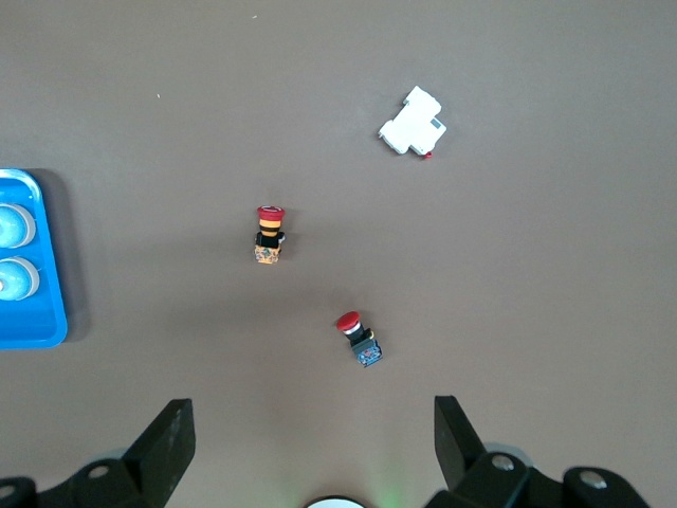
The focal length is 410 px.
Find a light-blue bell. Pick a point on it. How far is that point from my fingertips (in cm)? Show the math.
Where the fingertips would meet: at (314, 404), depth ~ 16.4 cm
Light-blue bell: at (17, 224), depth ~ 56.8 cm
Forward = object depth - fingertip depth = 56.8 - 16.4 = 40.4 cm
Right of the fingertips ~ -44.2 cm
Down from the fingertips ~ -10.3 cm
Distance = sqrt(forward**2 + right**2 + down**2) = sqrt(40.4**2 + (-44.2)**2 + (-10.3)**2) = 60.8 cm
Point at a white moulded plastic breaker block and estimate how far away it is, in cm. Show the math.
Location: (415, 127)
Edge pixels: (396, 151), (436, 102)
Apparent span = sqrt((436 - 396)**2 + (151 - 102)**2) = 63 px
True span ~ 7.9 cm
Distance from the camera = focal length * true span / apparent span = 410 * 7.9 / 63 = 51.4 cm
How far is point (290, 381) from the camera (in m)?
0.645
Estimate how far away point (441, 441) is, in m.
0.140
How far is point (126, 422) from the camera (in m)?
0.668
